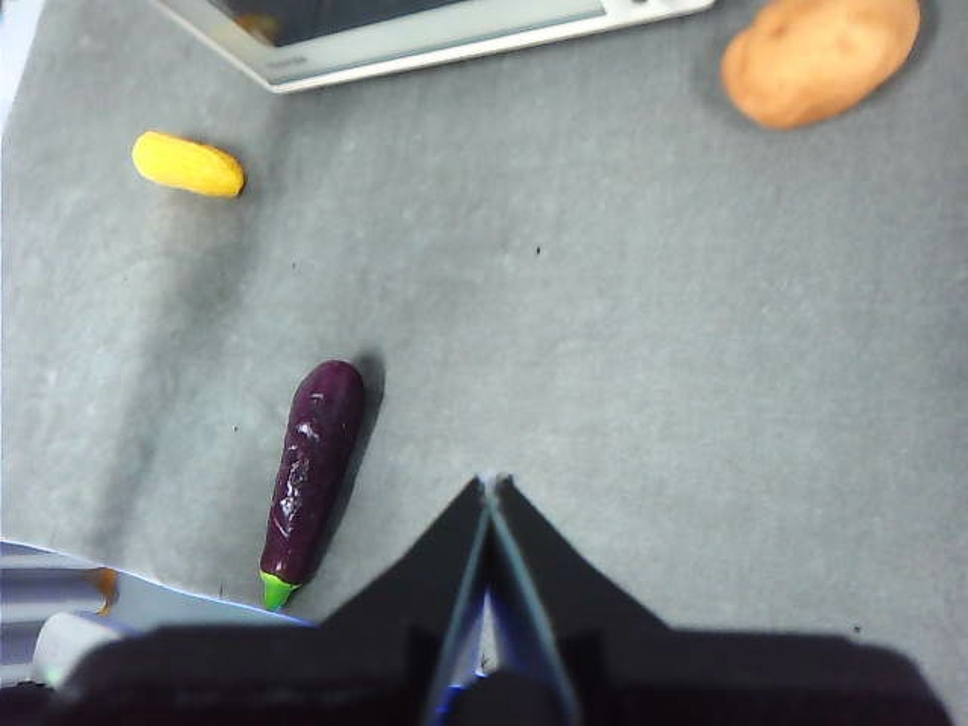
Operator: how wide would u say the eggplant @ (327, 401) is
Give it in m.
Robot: 0.040 metres
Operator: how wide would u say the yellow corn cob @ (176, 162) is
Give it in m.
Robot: 0.039 metres
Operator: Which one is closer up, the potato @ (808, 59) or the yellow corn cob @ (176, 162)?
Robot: the potato
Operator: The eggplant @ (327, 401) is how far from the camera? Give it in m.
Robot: 0.444 metres
